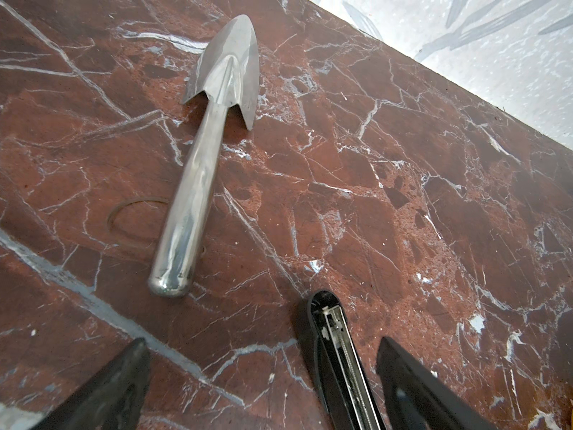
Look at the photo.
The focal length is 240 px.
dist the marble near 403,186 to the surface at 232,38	230 millimeters.
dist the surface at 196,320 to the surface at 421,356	180 millimeters.
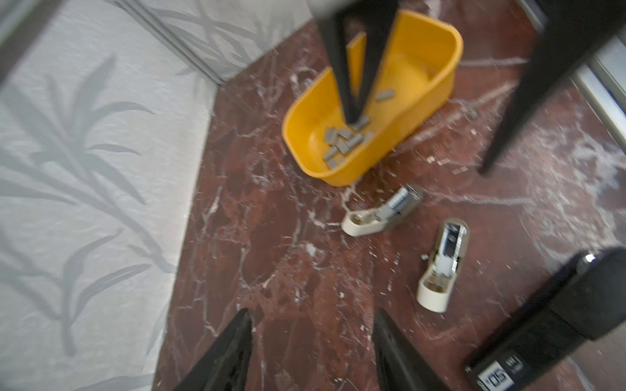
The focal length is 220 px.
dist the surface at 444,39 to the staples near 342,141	177 millimeters.
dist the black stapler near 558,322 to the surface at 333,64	227 millimeters.
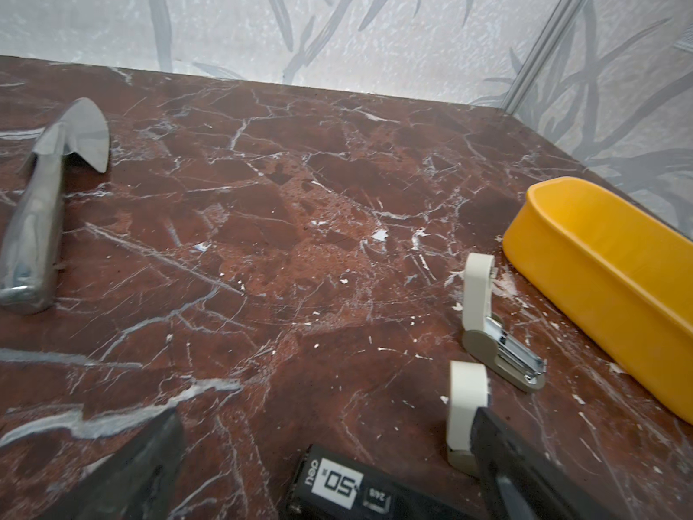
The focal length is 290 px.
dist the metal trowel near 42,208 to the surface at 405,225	311 millimeters.
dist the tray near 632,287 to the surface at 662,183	535 millimeters.
